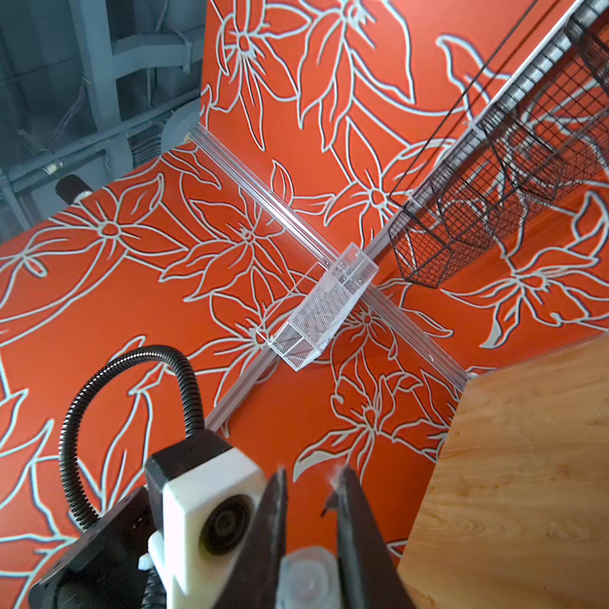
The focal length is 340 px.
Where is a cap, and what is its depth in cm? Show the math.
Pixel: (308, 577)
Edge pixels: (278, 577), (339, 577)
Span in pixels = 339 - 278 = 61 px
Actual span: about 1.1 cm
Depth = focal length * actual span / span in pixels = 340 * 1.1 / 61 = 6.1 cm
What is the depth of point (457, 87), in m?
0.518
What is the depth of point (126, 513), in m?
0.178
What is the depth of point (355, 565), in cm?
6.1
